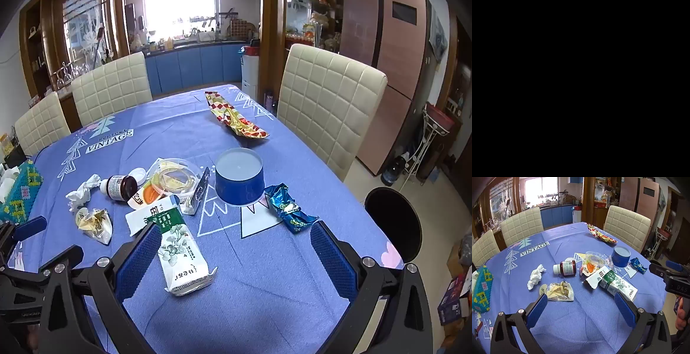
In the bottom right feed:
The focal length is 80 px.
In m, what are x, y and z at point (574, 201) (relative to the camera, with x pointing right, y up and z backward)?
(-0.262, 2.836, -2.643)

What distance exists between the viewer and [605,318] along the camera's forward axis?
0.176 m

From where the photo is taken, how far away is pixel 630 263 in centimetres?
31.3

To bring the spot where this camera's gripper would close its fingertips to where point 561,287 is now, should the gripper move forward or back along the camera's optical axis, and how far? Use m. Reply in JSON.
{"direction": "forward", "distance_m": 0.073}

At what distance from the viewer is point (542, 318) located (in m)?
0.172

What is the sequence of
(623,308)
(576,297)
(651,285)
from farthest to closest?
(651,285), (576,297), (623,308)

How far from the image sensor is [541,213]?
211.4 centimetres

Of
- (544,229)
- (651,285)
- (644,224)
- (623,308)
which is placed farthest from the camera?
(544,229)

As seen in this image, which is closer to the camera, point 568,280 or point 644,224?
point 568,280

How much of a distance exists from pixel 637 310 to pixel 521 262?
412 millimetres

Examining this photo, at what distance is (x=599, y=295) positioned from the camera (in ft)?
0.732

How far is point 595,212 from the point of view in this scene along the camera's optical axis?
152.8cm

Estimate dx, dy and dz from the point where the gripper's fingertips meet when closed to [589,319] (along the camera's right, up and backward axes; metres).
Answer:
(0.021, -0.087, -0.046)

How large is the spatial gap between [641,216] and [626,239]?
0.246m

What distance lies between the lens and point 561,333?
5.92 inches

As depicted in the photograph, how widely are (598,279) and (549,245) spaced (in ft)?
1.016

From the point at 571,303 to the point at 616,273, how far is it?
184mm

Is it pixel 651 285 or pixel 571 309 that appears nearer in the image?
pixel 571 309

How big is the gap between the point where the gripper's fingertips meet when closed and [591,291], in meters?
0.109

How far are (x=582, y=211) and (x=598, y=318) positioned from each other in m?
2.157

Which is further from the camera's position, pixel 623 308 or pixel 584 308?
pixel 584 308

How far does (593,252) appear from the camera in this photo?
0.354 metres

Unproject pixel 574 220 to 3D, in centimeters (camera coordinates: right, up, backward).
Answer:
(-18.0, 134.8, -202.1)

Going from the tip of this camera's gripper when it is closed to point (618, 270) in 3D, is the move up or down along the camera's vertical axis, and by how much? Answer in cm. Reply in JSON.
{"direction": "up", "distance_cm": 2.9}

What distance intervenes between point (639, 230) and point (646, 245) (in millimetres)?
1319

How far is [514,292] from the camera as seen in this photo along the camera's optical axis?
0.211m

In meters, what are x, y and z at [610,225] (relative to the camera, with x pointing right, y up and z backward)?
(0.259, 0.395, -0.647)
